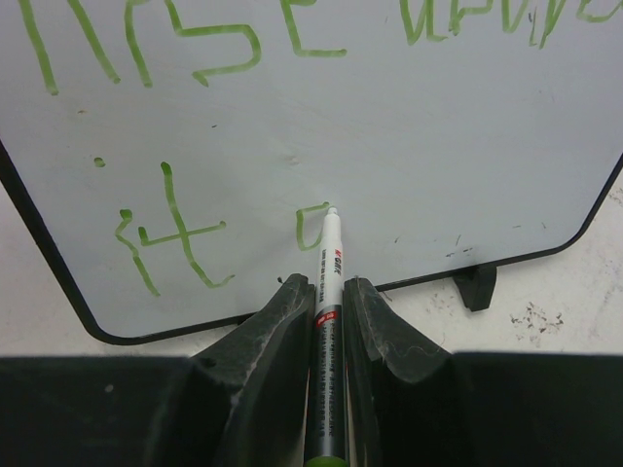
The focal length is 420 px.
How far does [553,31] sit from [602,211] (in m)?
0.21

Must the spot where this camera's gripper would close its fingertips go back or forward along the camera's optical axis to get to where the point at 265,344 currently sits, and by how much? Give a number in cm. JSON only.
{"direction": "back", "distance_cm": 6.6}

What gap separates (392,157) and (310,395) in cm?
11.4

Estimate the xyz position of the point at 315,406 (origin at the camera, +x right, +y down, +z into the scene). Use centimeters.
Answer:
(0.1, 4.2, 10.2)

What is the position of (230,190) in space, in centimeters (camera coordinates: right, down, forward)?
(-3.3, -1.8, 17.7)

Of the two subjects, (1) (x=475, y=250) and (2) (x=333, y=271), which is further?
(1) (x=475, y=250)

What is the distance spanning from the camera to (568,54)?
0.551 ft

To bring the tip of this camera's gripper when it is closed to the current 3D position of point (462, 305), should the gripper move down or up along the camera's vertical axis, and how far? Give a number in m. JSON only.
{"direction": "down", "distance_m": 0.029}

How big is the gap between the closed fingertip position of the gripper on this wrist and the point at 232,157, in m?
0.06

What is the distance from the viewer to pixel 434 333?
0.26 meters

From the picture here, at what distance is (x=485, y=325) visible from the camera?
0.869 feet

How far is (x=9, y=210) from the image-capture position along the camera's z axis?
0.27m

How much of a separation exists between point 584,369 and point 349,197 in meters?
0.17

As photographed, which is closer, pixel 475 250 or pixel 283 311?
pixel 283 311

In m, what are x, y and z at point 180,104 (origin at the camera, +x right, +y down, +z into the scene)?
(-0.044, -0.044, 0.145)

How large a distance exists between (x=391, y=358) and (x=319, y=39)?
110 millimetres

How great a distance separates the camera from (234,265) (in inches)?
8.25

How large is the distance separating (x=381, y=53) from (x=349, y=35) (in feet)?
0.05

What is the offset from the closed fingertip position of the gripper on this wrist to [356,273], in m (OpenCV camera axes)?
(0.020, 0.004, 0.087)

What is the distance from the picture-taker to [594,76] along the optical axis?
0.588 feet

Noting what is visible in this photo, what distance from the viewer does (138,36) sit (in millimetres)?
128

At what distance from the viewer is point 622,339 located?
26.8 cm

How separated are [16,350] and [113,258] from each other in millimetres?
105

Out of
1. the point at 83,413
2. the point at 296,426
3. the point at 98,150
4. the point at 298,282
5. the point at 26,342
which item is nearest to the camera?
the point at 83,413

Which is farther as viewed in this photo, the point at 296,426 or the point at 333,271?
the point at 333,271

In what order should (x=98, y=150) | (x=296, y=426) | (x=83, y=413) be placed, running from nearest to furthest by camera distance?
1. (x=83, y=413)
2. (x=296, y=426)
3. (x=98, y=150)

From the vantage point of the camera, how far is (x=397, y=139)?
0.18 m
